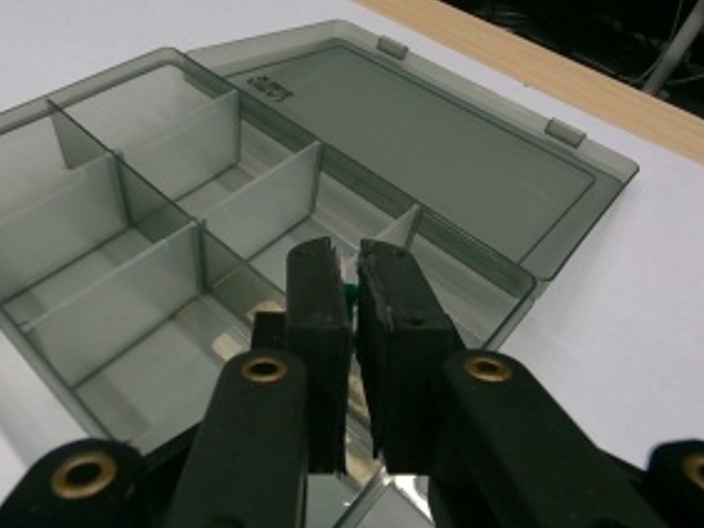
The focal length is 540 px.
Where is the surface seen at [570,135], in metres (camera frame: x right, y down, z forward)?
(0.116, -0.069, 0.300)

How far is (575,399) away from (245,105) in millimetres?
178

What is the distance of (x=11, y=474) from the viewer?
15.7cm

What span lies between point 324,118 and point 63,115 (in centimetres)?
13.2

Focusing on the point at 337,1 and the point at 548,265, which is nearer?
the point at 548,265

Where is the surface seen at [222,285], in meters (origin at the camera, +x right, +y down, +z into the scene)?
(-0.047, 0.008, 0.193)

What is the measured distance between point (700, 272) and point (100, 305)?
10.06 inches

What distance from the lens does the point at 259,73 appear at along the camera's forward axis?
29.0 centimetres

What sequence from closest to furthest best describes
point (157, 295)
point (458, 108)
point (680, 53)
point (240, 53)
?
point (157, 295) < point (240, 53) < point (458, 108) < point (680, 53)

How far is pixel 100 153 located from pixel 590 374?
0.678 feet

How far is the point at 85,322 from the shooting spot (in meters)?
0.162

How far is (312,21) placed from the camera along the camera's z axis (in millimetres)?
366

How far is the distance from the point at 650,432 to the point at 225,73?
244mm

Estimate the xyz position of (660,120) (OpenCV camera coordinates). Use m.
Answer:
(0.207, -0.097, 0.384)

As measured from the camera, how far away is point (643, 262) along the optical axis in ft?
0.851

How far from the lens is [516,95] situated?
33.5 centimetres

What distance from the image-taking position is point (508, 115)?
310mm

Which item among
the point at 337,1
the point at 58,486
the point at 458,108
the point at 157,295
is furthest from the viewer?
the point at 337,1

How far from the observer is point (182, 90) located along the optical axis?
25.1cm

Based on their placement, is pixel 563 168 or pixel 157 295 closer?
pixel 157 295

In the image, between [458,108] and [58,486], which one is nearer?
[58,486]

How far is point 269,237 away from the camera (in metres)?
0.227

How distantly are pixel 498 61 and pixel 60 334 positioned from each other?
1.177ft
